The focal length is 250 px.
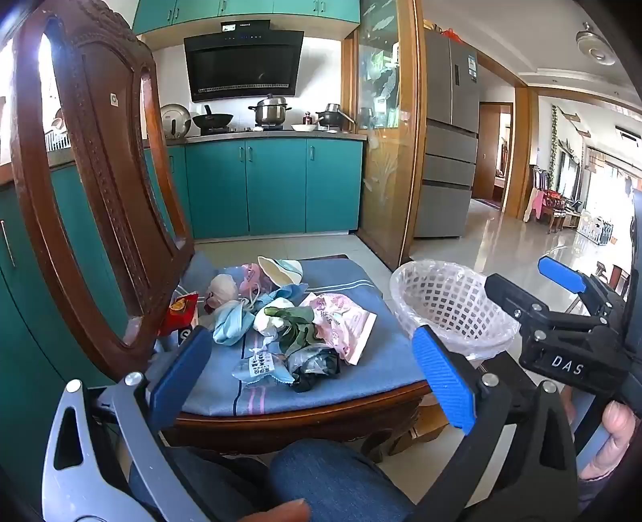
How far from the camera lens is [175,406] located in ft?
0.237

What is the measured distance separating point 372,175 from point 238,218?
1000 mm

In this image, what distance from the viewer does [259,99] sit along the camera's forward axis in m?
1.720

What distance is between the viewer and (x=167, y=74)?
1.452 meters

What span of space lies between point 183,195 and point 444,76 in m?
2.124

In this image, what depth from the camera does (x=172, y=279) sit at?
0.397 metres

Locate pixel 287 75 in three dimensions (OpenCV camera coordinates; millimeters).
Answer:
(-191, -1482, 1588)

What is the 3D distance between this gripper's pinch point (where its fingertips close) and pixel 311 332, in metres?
0.221

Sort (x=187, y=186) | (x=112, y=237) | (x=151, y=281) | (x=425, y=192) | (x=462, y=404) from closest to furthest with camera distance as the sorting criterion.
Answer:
1. (x=462, y=404)
2. (x=112, y=237)
3. (x=151, y=281)
4. (x=187, y=186)
5. (x=425, y=192)

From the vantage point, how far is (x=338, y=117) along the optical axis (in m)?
1.796

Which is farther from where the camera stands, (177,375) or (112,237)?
(112,237)

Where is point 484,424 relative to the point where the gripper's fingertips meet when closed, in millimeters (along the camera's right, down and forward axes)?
(52, 15, -83)

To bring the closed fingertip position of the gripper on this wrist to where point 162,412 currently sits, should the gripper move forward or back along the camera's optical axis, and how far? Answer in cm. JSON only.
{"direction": "back", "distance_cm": 6.8}

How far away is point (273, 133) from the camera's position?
58.12 inches

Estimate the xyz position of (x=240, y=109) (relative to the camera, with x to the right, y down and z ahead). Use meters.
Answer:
(-0.588, -1.244, 1.723)

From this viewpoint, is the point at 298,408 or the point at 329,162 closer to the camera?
the point at 298,408

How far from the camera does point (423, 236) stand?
190.8cm

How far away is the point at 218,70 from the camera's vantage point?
4.631 feet

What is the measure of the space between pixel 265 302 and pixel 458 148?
199.4cm

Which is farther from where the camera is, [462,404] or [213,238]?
[213,238]

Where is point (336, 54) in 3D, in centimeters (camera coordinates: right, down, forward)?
(23.5, -187.9, 169.1)

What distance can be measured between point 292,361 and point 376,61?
1880 mm

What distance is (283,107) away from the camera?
1.611 metres

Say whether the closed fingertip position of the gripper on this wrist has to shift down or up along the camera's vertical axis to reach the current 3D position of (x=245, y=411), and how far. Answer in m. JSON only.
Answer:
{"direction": "down", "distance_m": 0.152}

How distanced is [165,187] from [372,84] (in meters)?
1.635

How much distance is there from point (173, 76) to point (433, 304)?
8.133 ft

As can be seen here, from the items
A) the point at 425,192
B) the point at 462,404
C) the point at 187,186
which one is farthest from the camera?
the point at 425,192
